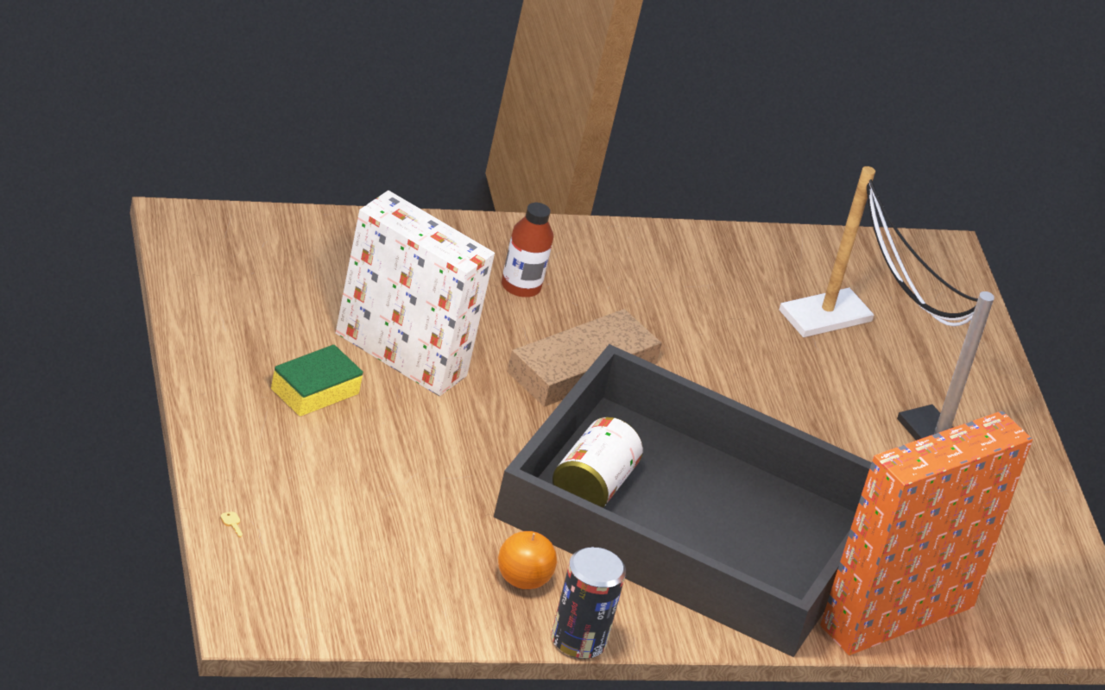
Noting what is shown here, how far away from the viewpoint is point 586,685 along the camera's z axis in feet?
18.698

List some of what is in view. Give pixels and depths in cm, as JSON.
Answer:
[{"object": "box", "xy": [577, 353], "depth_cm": 481.6}]

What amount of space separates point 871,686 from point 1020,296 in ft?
3.576

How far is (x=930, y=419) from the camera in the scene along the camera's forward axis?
4881 millimetres

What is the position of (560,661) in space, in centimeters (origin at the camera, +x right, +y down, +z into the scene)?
(0.9, 36.5, 442.8)

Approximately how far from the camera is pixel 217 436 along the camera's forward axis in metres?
4.620

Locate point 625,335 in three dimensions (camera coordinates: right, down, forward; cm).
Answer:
(9.2, -1.1, 486.2)

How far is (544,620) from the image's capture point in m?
4.476

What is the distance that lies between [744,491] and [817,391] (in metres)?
0.244

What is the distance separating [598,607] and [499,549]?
21.7 cm

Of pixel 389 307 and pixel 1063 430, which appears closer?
pixel 389 307

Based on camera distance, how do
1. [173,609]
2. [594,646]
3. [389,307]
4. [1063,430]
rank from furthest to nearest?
[1063,430], [173,609], [389,307], [594,646]

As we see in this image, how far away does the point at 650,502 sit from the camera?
4.672 metres

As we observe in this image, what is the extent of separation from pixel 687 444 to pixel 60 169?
1978 millimetres

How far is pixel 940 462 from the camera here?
4403 mm

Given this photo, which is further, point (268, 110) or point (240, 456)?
point (268, 110)

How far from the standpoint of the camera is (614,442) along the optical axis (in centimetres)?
463.2

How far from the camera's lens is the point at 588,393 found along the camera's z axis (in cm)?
472.8
